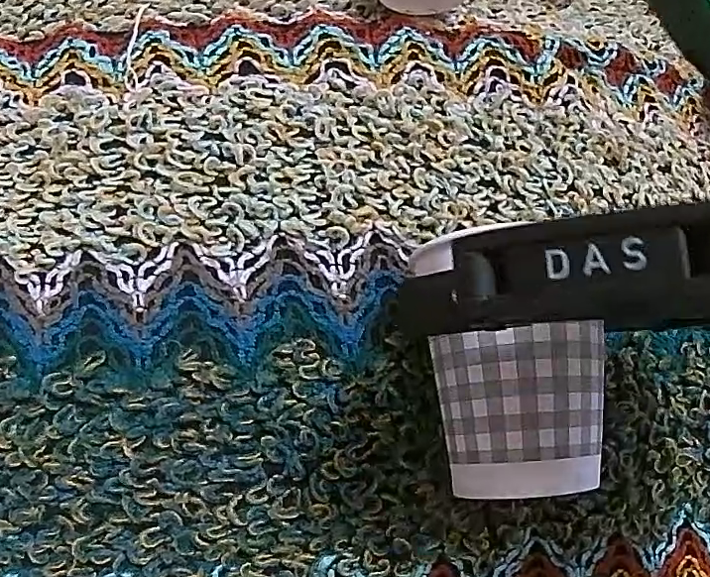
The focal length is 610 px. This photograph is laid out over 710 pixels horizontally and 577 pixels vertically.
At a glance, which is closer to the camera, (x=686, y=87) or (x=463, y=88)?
(x=463, y=88)

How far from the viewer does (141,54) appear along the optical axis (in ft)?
0.88

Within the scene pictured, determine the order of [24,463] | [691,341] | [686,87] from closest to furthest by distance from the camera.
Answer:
1. [24,463]
2. [691,341]
3. [686,87]

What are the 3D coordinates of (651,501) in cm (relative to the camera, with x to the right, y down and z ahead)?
(13.4, 8.8, 23.6)

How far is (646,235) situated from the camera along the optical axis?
11.3 centimetres

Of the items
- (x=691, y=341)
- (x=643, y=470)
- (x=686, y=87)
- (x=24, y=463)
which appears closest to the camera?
(x=24, y=463)

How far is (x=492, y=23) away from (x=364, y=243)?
6.51 inches

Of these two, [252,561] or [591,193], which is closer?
[252,561]

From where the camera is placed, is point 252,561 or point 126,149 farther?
point 126,149

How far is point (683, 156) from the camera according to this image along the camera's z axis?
313 mm

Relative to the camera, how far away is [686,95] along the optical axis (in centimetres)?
33.2

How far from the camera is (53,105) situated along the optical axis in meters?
0.25

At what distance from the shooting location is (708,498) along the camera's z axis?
0.792 feet

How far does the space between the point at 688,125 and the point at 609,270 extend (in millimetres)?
278

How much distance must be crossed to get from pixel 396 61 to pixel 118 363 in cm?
19.2

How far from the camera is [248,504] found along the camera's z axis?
0.689 feet

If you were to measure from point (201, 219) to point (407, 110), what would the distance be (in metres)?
0.11

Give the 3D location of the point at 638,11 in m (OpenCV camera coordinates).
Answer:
(0.191, -0.199, 0.357)

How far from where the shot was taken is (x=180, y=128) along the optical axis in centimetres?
25.9

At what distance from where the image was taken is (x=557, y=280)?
0.407 feet

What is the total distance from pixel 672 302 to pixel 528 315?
3.2 centimetres

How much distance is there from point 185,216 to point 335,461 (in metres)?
0.12

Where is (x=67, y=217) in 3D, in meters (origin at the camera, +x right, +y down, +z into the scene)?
(-0.118, -0.034, 0.235)
